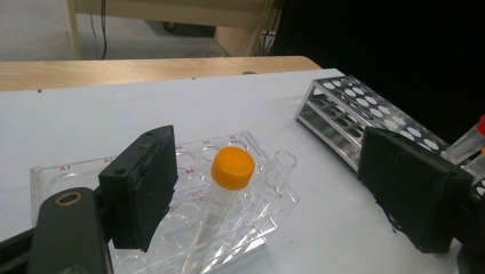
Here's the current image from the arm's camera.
[request] The orange cap at (232,164) is how far from the perforated metal rack at (341,115) (m)?
[reply] 0.279 m.
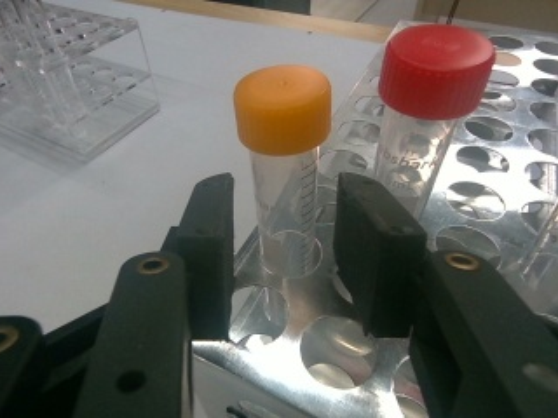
[request] The red cap at (438,56) is how far from the orange-capped tube at (281,93) (m)?
[reply] 0.031 m.
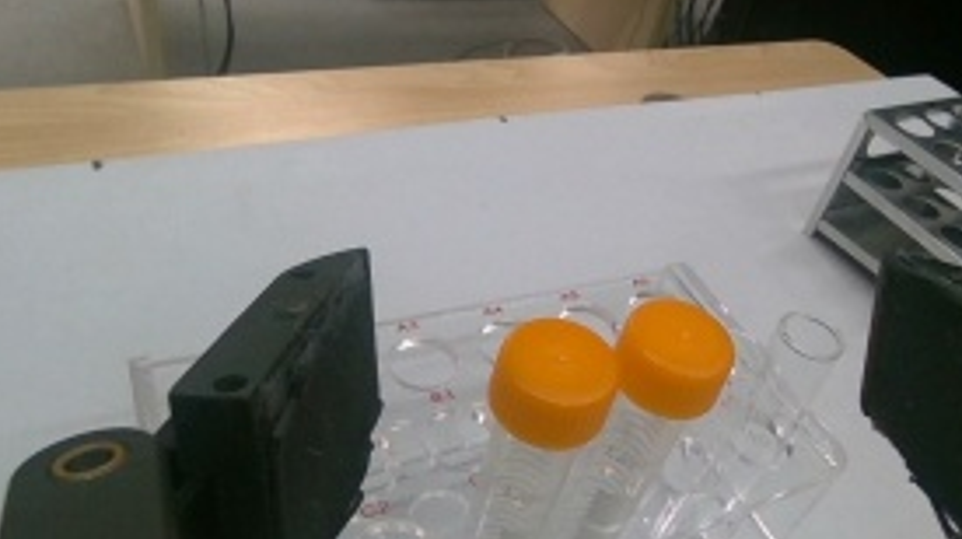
[request] The orange cap at (554,383) is how far from the perforated metal rack at (960,183) (m)?
[reply] 0.275 m.
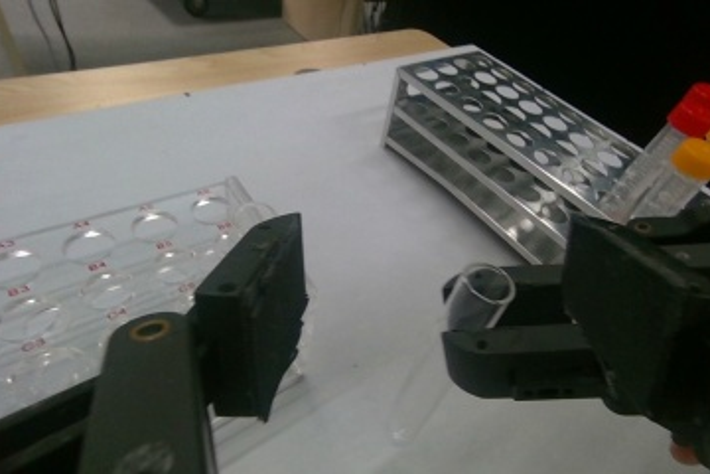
[request] The orange cap at (699,158) is how far from the red cap at (691,117) (m)?
[reply] 0.033 m.
